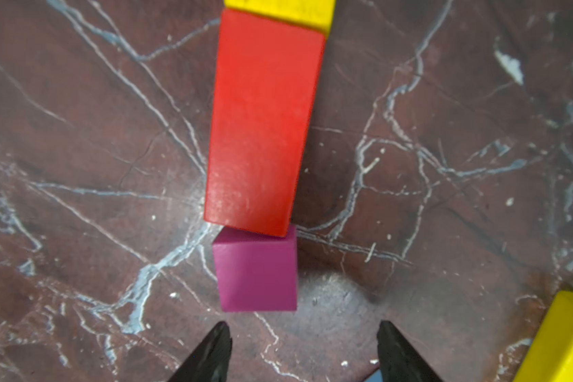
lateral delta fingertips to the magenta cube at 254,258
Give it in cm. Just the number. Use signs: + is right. -1.8
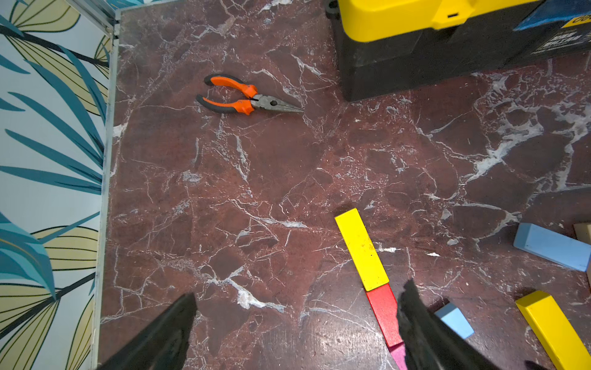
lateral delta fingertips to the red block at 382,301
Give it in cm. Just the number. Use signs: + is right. 10.3
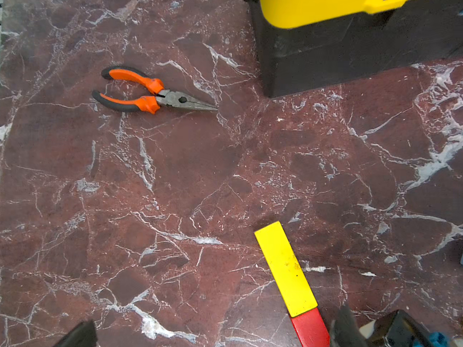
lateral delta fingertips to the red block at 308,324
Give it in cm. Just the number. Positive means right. 9.9
